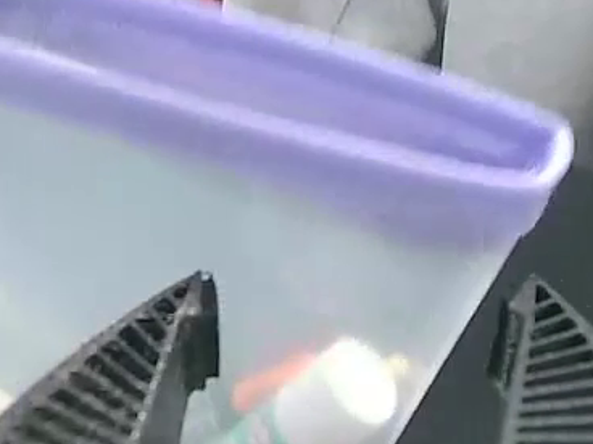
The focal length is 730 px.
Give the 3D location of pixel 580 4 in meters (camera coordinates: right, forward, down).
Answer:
(0.230, 0.586, -0.177)

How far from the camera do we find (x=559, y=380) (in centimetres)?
10.7

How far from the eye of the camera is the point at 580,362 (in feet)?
0.362

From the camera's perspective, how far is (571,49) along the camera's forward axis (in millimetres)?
608

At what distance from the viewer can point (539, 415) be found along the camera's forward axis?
0.333 ft

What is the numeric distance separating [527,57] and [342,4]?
0.620 ft

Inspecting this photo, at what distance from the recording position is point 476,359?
1.202ft

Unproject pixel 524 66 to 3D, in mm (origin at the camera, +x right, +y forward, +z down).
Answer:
(199, 633, -136)

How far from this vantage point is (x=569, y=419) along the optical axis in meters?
0.100

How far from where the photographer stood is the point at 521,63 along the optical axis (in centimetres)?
63.3

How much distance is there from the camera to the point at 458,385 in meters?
0.354

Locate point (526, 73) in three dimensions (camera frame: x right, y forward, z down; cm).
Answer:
(20.0, 63.5, -13.0)

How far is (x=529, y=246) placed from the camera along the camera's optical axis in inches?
17.02
